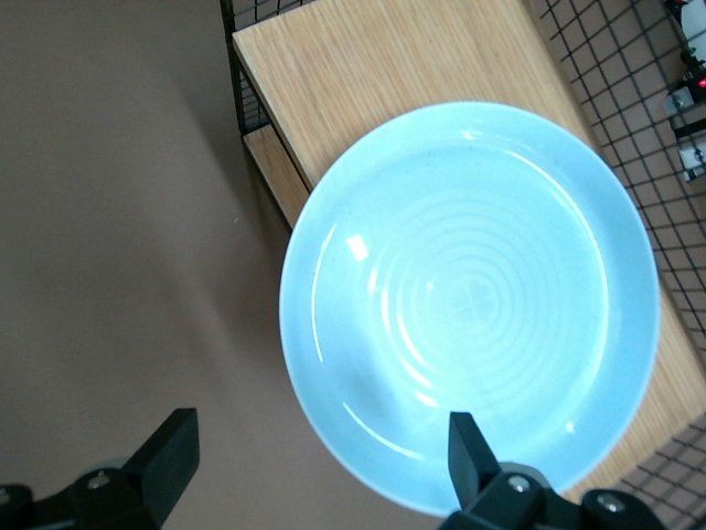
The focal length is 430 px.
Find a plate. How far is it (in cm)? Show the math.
Location: (469, 304)
Edge pixels: (281, 343), (655, 266)
Size in pixels = sqrt((655 - 281)**2 + (343 - 266)**2) = 382 px
Actual size ~ 18.1 cm
Distance = focal length * actual size / size in pixels = 430 * 18.1 / 382 = 20.4 cm
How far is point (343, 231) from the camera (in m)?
0.191
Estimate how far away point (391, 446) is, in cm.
19.2
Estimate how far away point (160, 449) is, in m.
0.122
